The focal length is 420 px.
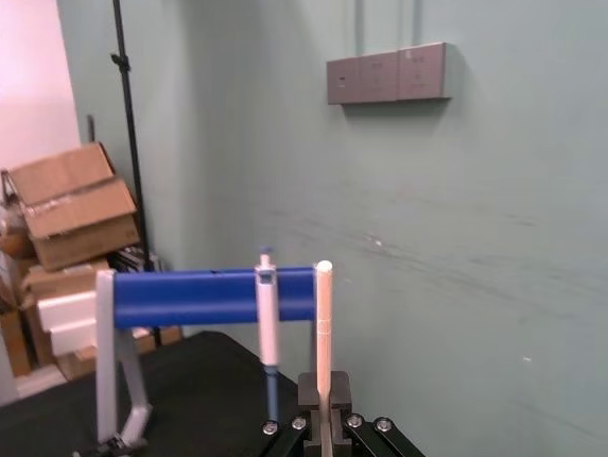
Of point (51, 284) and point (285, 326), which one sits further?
point (51, 284)

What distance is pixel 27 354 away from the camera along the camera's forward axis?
198.3cm

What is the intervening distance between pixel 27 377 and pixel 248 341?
4.297 ft

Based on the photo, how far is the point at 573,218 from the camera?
2.026 ft

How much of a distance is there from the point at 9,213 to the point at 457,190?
1.775 metres

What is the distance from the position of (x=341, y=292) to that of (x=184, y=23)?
0.986 m

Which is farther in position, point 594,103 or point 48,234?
point 48,234

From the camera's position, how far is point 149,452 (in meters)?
0.593

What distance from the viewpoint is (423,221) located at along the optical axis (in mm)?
808

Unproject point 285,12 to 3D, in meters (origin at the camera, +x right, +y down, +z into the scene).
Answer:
(-0.043, -0.508, 0.983)

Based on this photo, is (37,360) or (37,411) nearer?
(37,411)

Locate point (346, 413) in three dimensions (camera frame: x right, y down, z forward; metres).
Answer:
(0.015, 0.067, 0.149)

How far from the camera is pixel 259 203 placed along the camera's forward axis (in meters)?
1.204

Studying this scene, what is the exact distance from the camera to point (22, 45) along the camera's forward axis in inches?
85.70

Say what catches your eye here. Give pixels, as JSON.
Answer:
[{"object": "rod", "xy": [323, 327]}]

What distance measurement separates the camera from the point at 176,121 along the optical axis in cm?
148.7

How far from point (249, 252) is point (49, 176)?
0.936m

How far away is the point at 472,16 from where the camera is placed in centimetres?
67.6
